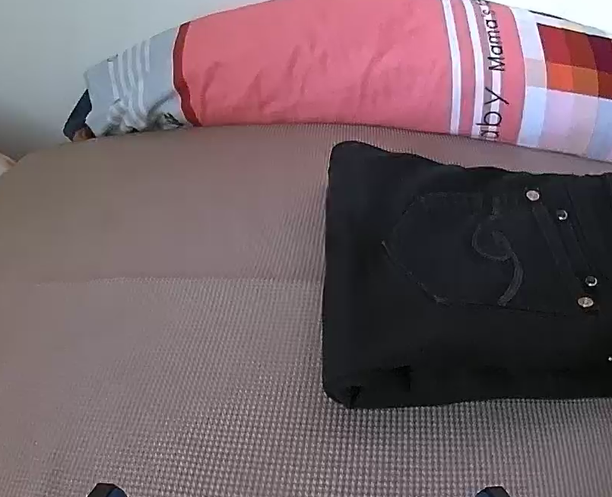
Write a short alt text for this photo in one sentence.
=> Folded black jeans lie on a taupe padded surface in front of a colorful bundle of fabric.
depth of the taupe mattress @ (220, 454)
Answer in mm. Leave out the unit.
=> 219
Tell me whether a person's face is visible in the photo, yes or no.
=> No, no face is visible.
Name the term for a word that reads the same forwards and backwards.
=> A palindrome
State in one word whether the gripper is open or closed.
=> Open
